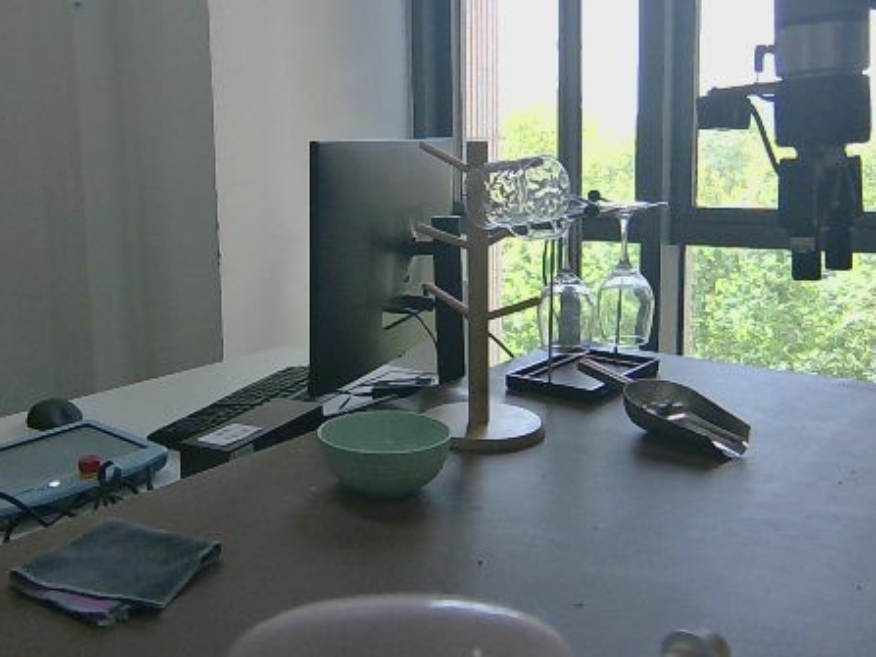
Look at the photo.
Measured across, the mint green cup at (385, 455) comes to 118 millimeters.
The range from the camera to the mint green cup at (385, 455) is 847 millimeters.
